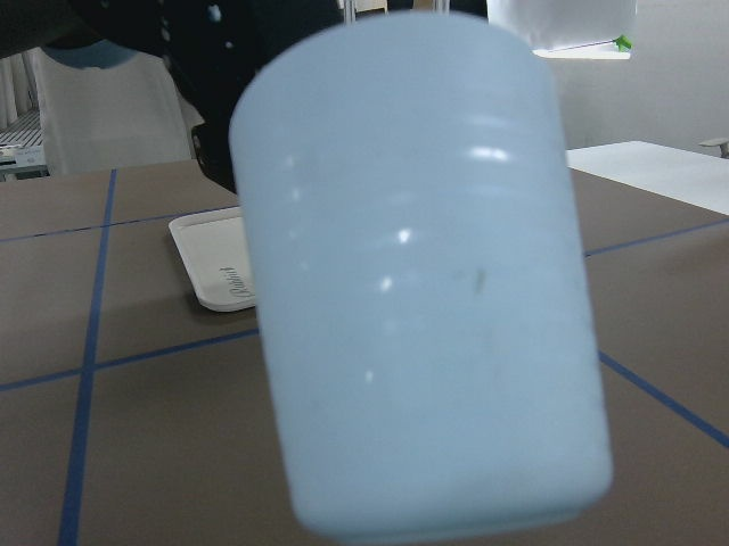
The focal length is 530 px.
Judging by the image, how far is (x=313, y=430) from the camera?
0.10 meters

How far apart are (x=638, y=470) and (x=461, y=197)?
304mm

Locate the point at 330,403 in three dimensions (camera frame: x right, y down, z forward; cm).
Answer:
(-0.6, 2.4, 9.7)

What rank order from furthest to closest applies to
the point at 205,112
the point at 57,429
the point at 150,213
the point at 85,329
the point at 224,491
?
1. the point at 150,213
2. the point at 85,329
3. the point at 57,429
4. the point at 224,491
5. the point at 205,112

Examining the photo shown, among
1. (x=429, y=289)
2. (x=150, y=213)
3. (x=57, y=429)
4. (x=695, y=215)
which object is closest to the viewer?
(x=429, y=289)

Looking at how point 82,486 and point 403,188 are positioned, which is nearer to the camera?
point 403,188

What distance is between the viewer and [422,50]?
0.326 feet

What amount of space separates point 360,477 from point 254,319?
43.5 cm

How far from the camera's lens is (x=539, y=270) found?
10.1 cm

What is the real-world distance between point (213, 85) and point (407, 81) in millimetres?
118

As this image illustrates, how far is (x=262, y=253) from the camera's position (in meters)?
0.11

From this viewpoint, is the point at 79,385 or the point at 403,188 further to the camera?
the point at 79,385

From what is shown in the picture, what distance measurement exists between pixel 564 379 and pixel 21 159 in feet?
6.12

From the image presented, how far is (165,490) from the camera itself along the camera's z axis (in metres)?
0.32

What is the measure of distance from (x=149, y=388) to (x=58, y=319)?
0.595 ft

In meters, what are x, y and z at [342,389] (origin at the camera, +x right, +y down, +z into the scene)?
(-0.004, 0.022, 0.096)

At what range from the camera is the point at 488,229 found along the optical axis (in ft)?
0.32

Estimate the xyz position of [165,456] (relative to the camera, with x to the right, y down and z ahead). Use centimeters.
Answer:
(-13.4, 12.4, 35.1)

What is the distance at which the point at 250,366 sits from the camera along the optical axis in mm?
440

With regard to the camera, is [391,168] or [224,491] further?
[224,491]

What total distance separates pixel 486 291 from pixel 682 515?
11.17 inches

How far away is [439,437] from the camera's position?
0.09 m

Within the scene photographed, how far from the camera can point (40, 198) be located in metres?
0.93
